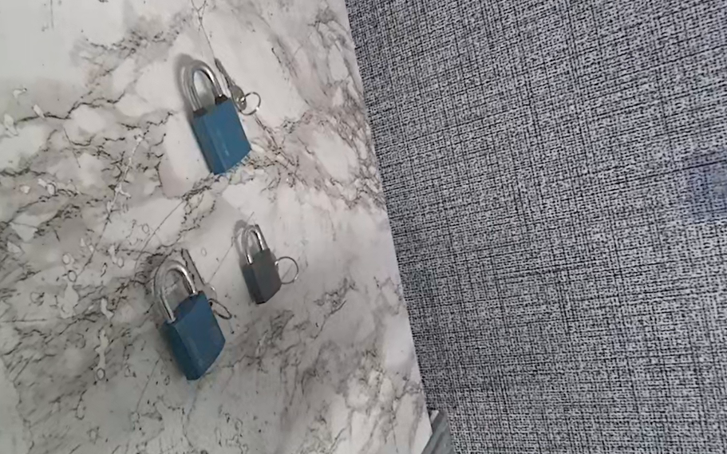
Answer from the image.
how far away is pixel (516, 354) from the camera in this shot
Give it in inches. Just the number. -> 29.4
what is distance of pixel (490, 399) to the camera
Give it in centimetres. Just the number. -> 76.2
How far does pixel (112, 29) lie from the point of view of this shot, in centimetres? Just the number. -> 29.0
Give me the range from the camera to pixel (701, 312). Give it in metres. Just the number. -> 0.688
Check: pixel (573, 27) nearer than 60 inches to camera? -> Yep.
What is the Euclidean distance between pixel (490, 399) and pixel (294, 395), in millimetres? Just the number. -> 420
